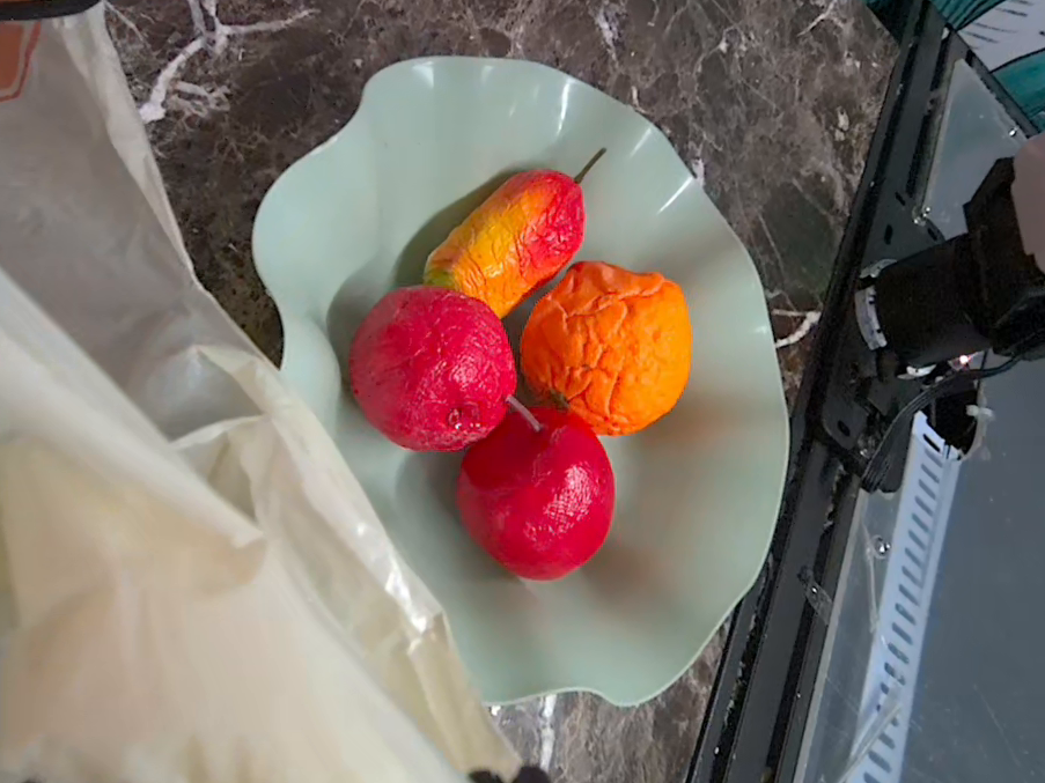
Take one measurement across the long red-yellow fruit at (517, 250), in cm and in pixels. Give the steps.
Physical size ≈ 3.9 cm
Edge pixels: (476, 207), (546, 281)
Apparent size = √((546 − 476)² + (281 − 207)²) = 102 px
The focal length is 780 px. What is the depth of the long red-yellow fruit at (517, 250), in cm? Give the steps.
Depth = focal length × physical size ÷ apparent size = 780 × 3.9 ÷ 102 = 29.8 cm
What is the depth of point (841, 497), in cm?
43.3
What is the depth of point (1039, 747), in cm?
46.4
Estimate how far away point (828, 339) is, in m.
0.46
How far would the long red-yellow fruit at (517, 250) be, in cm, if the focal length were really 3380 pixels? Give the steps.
Depth = focal length × physical size ÷ apparent size = 3380 × 3.9 ÷ 102 = 129.2 cm
